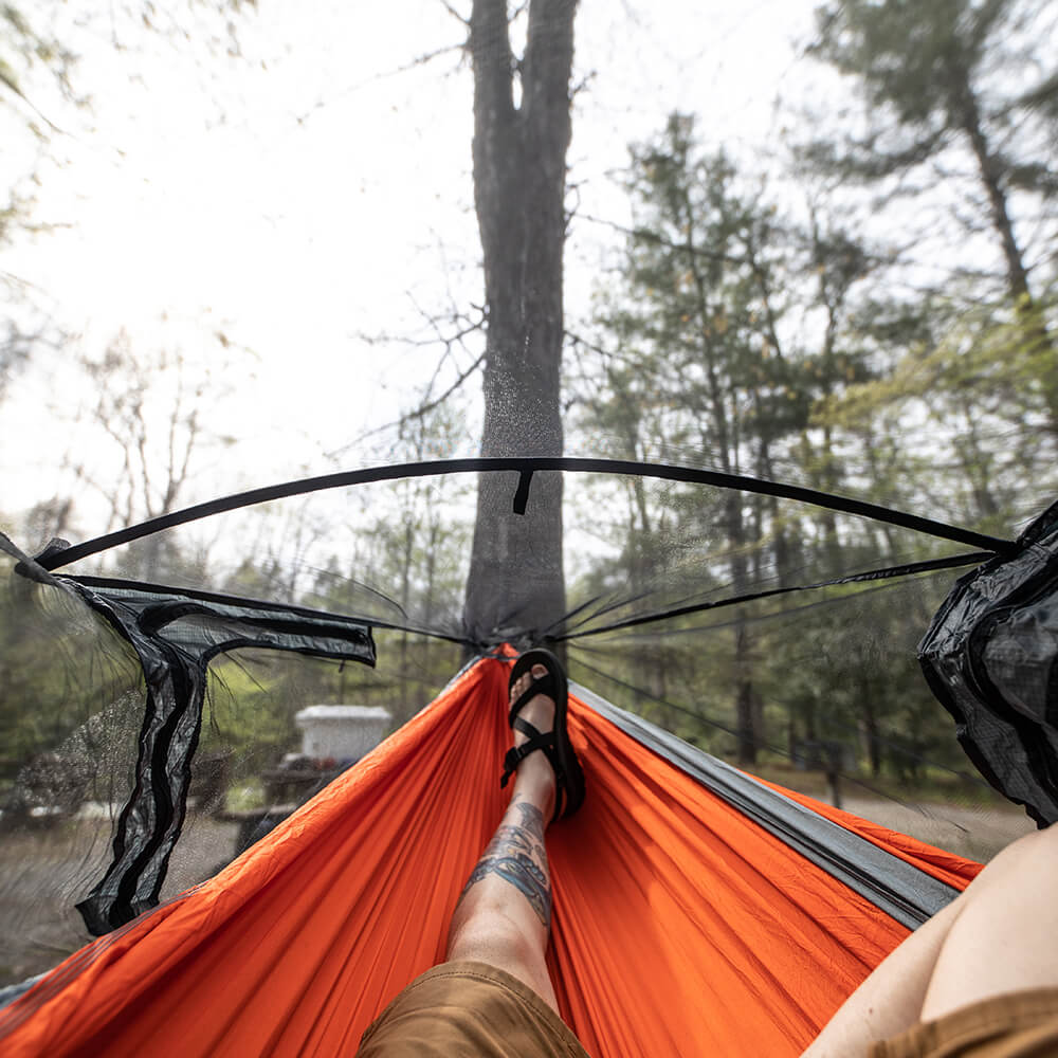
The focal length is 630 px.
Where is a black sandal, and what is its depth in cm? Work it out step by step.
Position in the image: (548, 739)
Edge pixels: (529, 652), (563, 815)
Apparent size = √((563 - 529)² + (815 - 652)²) = 167 px
Physical size ≈ 24.5 cm
Distance = focal length × physical size / apparent size = 630 × 24.5 / 167 = 92.4 cm
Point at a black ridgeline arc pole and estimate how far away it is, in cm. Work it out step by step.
Position in the image: (526, 471)
Edge pixels: (37, 560), (1015, 545)
Apparent size = √((1015 - 37)² + (560 - 545)²) = 978 px
Physical size ≈ 98.5 cm
Distance = focal length × physical size / apparent size = 630 × 98.5 / 978 = 63.5 cm
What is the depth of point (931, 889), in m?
0.66
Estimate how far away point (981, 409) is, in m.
0.59
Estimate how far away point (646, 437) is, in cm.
65.9
